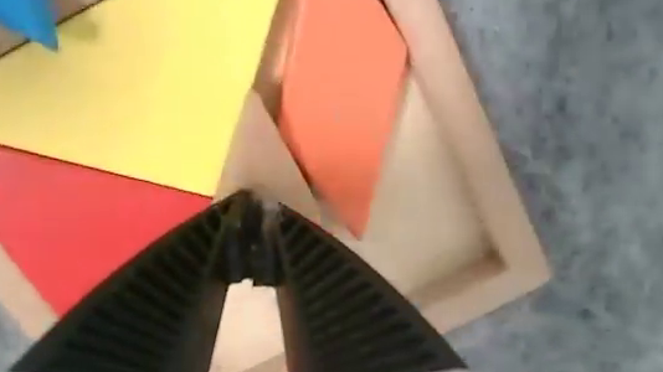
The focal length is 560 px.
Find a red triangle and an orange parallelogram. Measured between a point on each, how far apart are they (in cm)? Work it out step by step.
Red triangle: at (58, 211), depth ≈ 12.6 cm
Orange parallelogram: at (344, 87), depth ≈ 12.3 cm
Gap in the image plane ≈ 7.0 cm
Depth gap = 12.6 - 12.3 = 0.3 cm
Total distance = √(gap in the image plane² + depth gap²) = √(7.0² + 0.3²) = 7.0 cm
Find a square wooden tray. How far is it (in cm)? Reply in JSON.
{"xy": [467, 134], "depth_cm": 13.3}
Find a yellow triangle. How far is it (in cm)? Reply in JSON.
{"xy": [157, 73], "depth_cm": 11.8}
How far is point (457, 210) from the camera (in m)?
0.14
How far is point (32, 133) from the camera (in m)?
0.12
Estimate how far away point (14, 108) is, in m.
0.12
